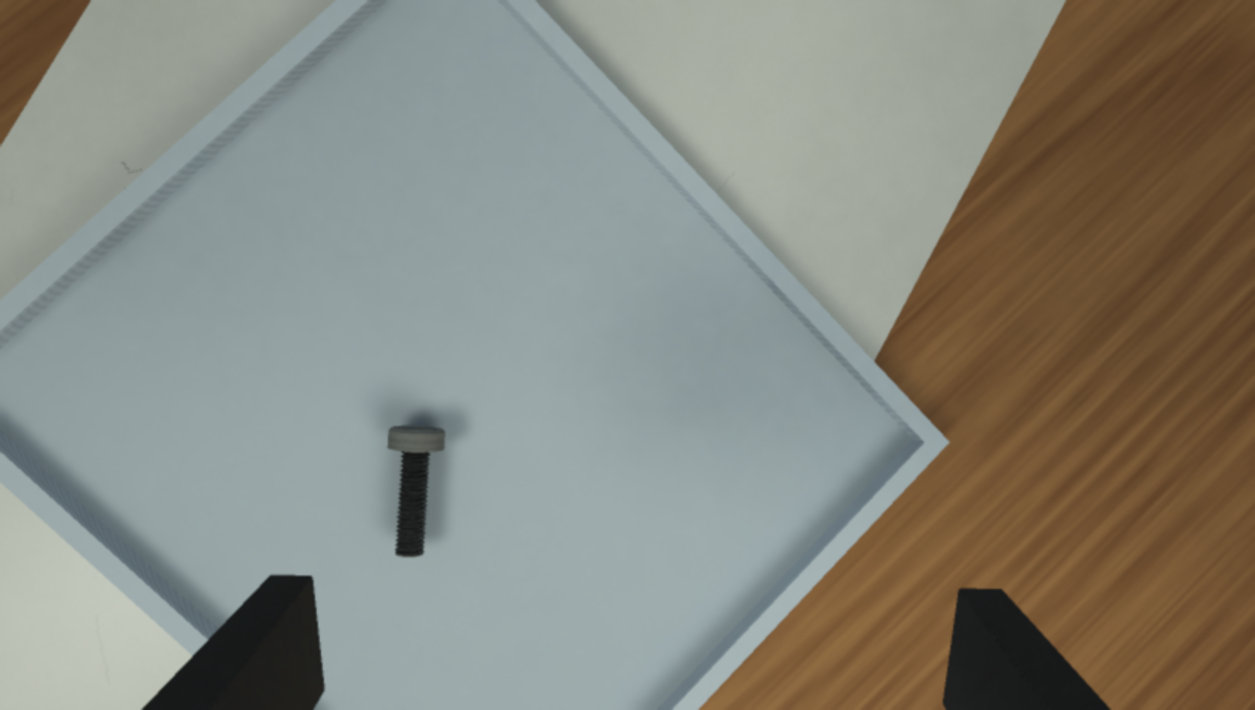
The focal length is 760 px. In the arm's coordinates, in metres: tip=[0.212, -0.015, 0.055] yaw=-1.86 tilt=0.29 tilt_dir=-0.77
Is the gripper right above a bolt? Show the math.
Bolt: at (413, 482)
Spot straight below the gripper: (583, 498)
Gap right in the image: about -0.047 m
Gap up in the image: about 0.006 m
Image right, in the arm's axes = (cos(yaw), sin(yaw)) = (cos(-1.86), sin(-1.86)) = (-0.285, -0.958)
Image up, in the arm's axes = (-sin(yaw), cos(yaw)) = (0.958, -0.285)
Move = gap right * image right + gap up * image up = -0.047 * (-0.285, -0.958) + 0.006 * (0.958, -0.285) = (0.019, 0.043) m
New position = tip + move = (0.212, -0.015) + (0.019, 0.043) = (0.231, 0.028) m
Distance to move = sqrt(0.019^2 + 0.043^2) = 0.047 m
Lined up (within 0.02 m)? 0.047 >= 0.02, so no
